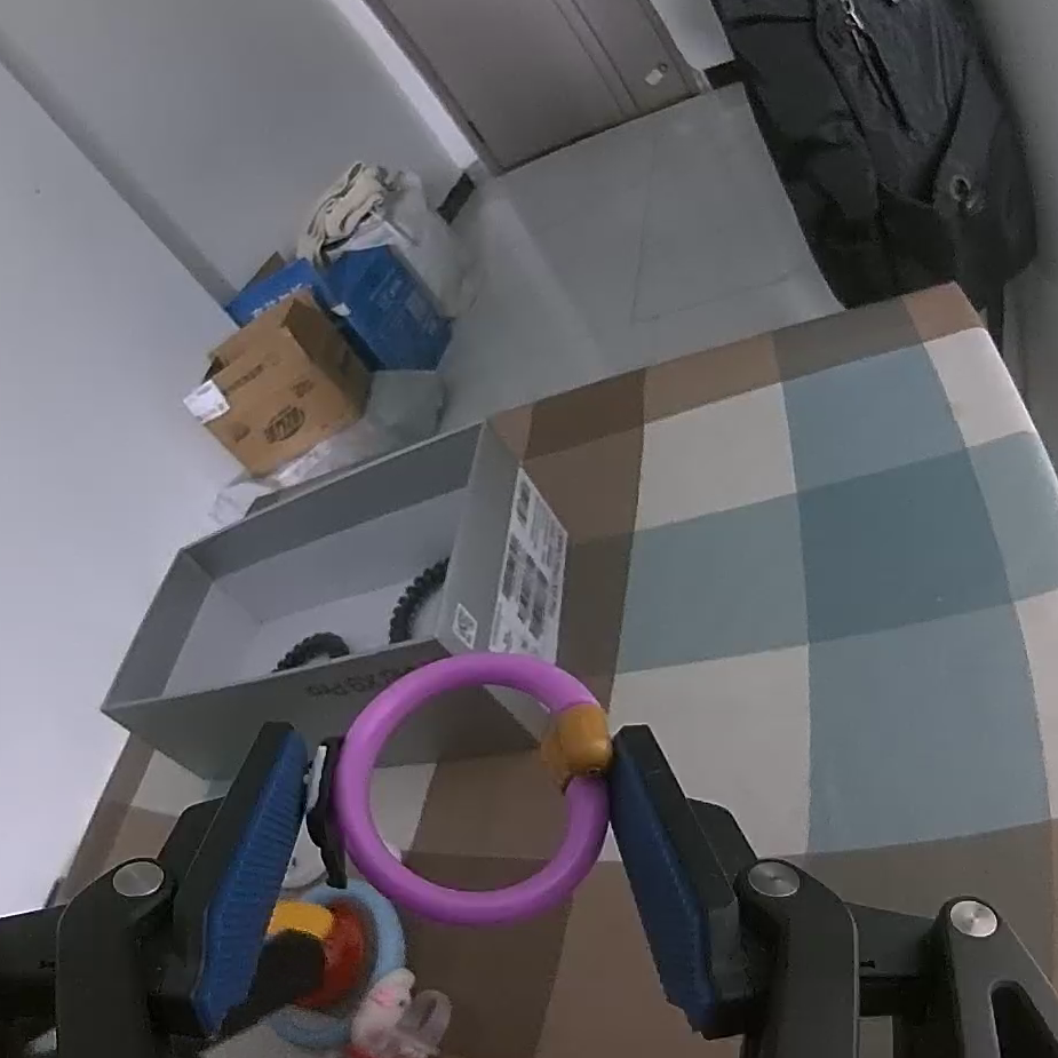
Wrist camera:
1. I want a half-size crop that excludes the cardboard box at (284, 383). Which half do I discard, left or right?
Left
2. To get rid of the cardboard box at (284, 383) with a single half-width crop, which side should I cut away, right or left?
Left
